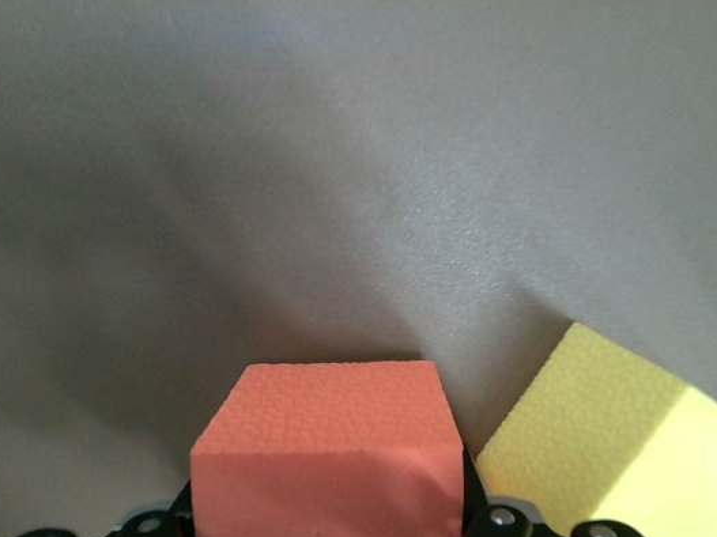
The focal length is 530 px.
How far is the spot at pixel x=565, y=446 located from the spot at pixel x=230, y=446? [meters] 0.086
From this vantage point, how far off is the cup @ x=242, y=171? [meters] Not visible.
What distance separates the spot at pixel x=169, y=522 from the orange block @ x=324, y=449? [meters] 0.037
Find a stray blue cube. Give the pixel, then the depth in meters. Stray blue cube not visible.
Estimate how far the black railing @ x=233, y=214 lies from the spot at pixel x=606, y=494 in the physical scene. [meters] Can't see any black railing.
